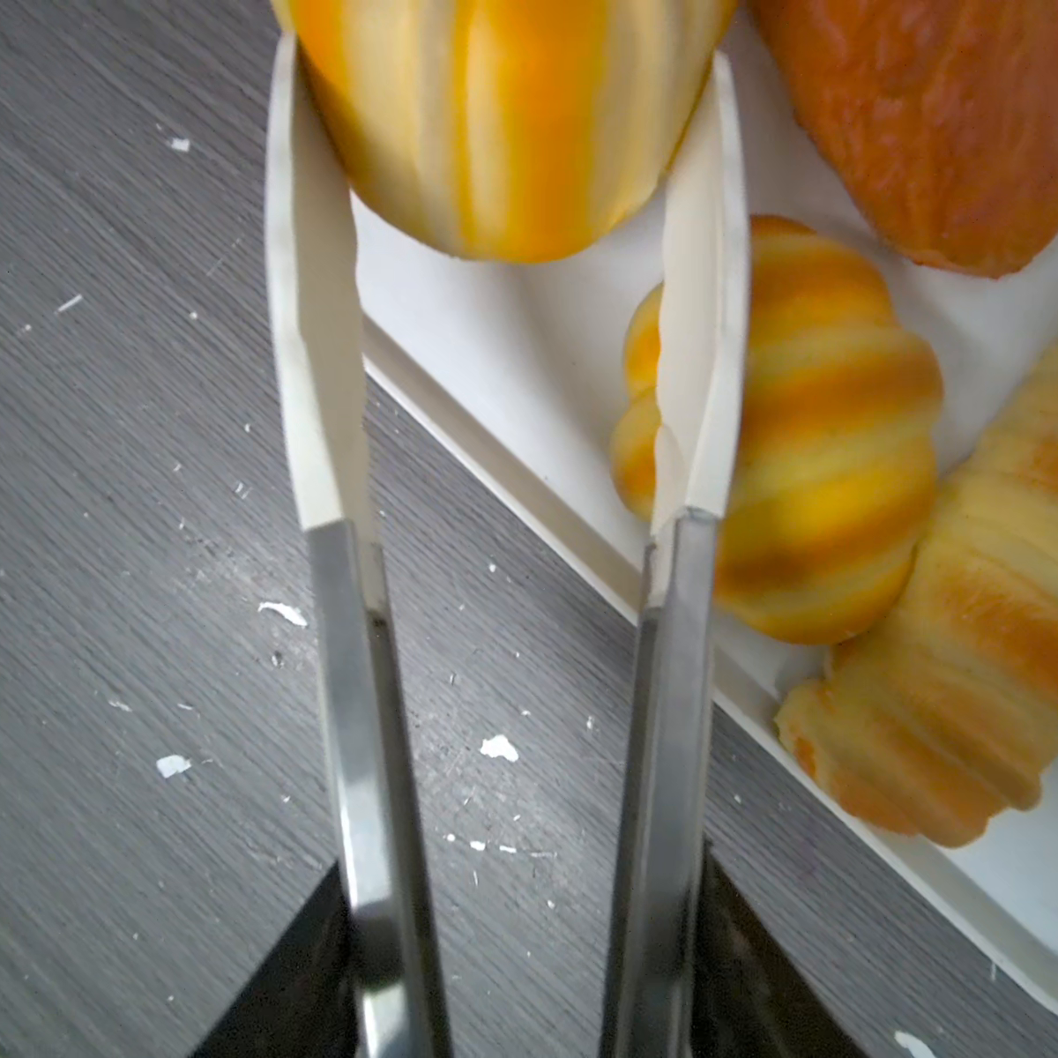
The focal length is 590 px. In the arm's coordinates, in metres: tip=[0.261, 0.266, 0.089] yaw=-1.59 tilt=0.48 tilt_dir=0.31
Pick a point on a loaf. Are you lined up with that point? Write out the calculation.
Loaf: at (815, 439)
Where the gripper would land: (565, 717)
Error right in the picture ≈ 0.052 m
Error up in the picture ≈ 0.066 m
Picture right, in the arm's axes = (cos(yaw), sin(yaw)) = (cos(-1.59), sin(-1.59)) = (-0.019, -1.000)
Picture up, in the arm's axes = (-sin(yaw), cos(yaw)) = (1.000, -0.019)
Move = error right × picture right + error up × picture up = 0.052 × (-0.019, -1.000) + 0.066 × (1.000, -0.019) = (0.065, -0.053) m
New position = tip + move = (0.261, 0.266) + (0.065, -0.053) = (0.326, 0.213) m
Length of the move = √(0.065² + (-0.053)²) = 0.084 m
Lined up (within 0.02 m)? 0.084 ≥ 0.02, so no
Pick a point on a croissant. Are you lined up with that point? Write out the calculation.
Croissant: at (945, 120)
Where the gripper would land: (565, 717)
Error right in the picture ≈ 0.081 m
Error up in the picture ≈ 0.128 m
Picture right, in the arm's axes = (cos(yaw), sin(yaw)) = (cos(-1.59), sin(-1.59)) = (-0.019, -1.000)
Picture up, in the arm's axes = (-sin(yaw), cos(yaw)) = (1.000, -0.019)
Move = error right × picture right + error up × picture up = 0.081 × (-0.019, -1.000) + 0.128 × (1.000, -0.019) = (0.126, -0.083) m
New position = tip + move = (0.261, 0.266) + (0.126, -0.083) = (0.387, 0.183) m
Length of the move = √(0.126² + (-0.083)²) = 0.151 m
Lined up (within 0.02 m)? 0.151 ≥ 0.02, so no
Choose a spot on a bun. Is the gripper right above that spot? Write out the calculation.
Bun: at (504, 120)
Where the gripper would land: (565, 717)
Error right in the picture ≈ -0.001 m
Error up in the picture ≈ 0.109 m
Picture right, in the arm's axes = (cos(yaw), sin(yaw)) = (cos(-1.59), sin(-1.59)) = (-0.019, -1.000)
Picture up, in the arm's axes = (-sin(yaw), cos(yaw)) = (1.000, -0.019)
Move = error right × picture right + error up × picture up = -0.001 × (-0.019, -1.000) + 0.109 × (1.000, -0.019) = (0.109, -0.001) m
New position = tip + move = (0.261, 0.266) + (0.109, -0.001) = (0.370, 0.265) m
Length of the move = √(0.109² + (-0.001)²) = 0.109 m
Lined up (within 0.02 m)? 0.109 ≥ 0.02, so no
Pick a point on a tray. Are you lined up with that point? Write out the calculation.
Tray: at (513, 367)
Where the gripper would land: (565, 717)
Error right in the picture ≈ -0.014 m
Error up in the picture ≈ 0.093 m
Picture right, in the arm's axes = (cos(yaw), sin(yaw)) = (cos(-1.59), sin(-1.59)) = (-0.019, -1.000)
Picture up, in the arm's axes = (-sin(yaw), cos(yaw)) = (1.000, -0.019)
Move = error right × picture right + error up × picture up = -0.014 × (-0.019, -1.000) + 0.093 × (1.000, -0.019) = (0.093, 0.012) m
New position = tip + move = (0.261, 0.266) + (0.093, 0.012) = (0.354, 0.278) m
Length of the move = √(0.093² + 0.012²) = 0.094 m
Lined up (within 0.02 m)? 0.094 ≥ 0.02, so no
